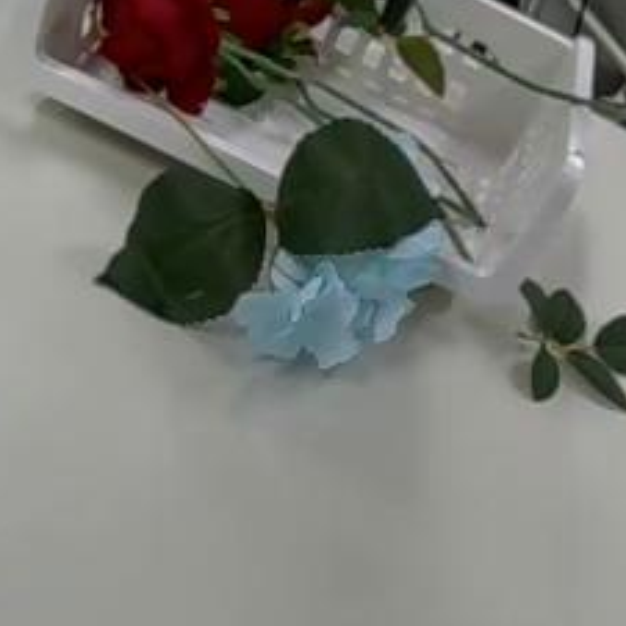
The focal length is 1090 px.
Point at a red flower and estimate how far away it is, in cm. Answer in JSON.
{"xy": [150, 26], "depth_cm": 69.1}
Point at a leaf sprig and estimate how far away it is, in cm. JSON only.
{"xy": [558, 333], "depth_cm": 75.1}
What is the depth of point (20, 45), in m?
0.675
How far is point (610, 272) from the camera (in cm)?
85.9
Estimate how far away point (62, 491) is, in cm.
50.2
